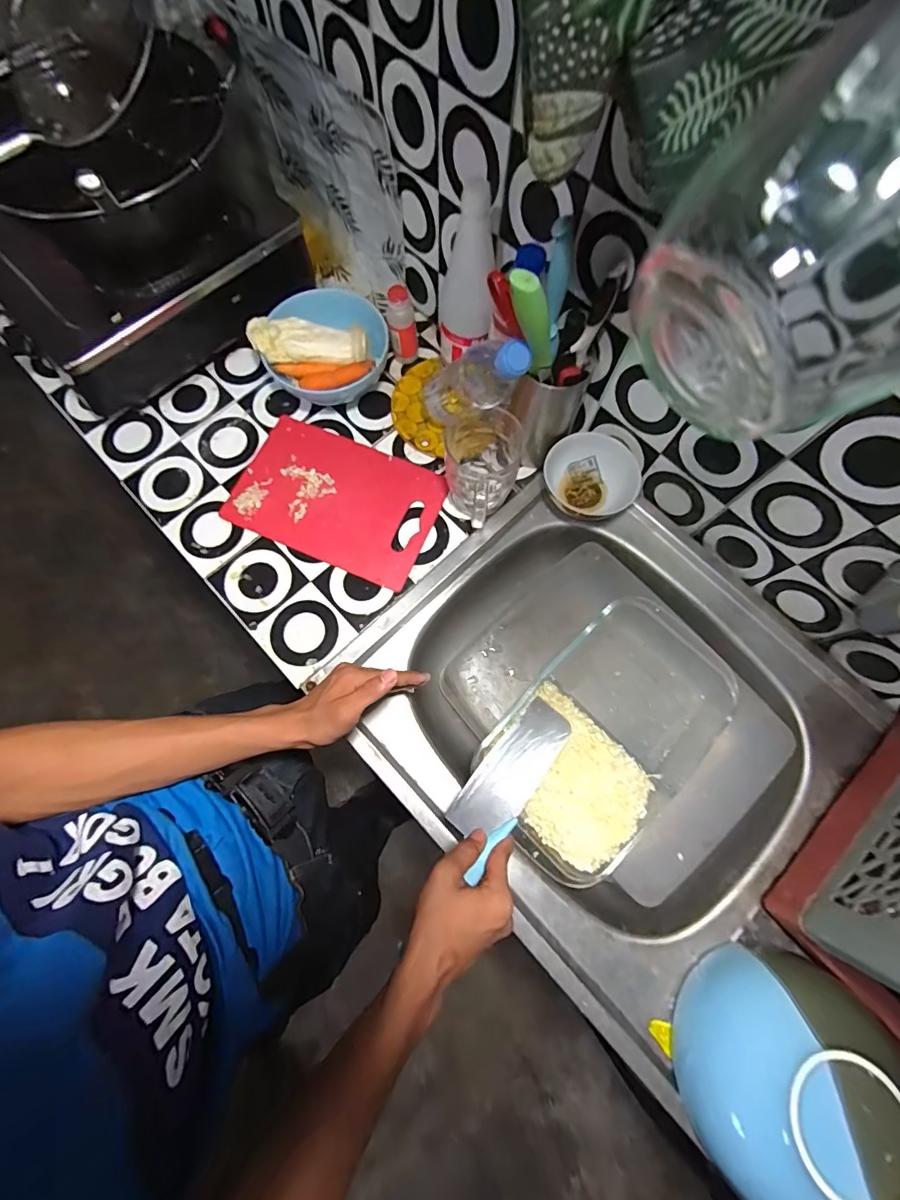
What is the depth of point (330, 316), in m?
0.593
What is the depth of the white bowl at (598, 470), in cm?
59.1
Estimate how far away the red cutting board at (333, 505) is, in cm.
62.2
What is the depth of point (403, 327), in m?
0.612
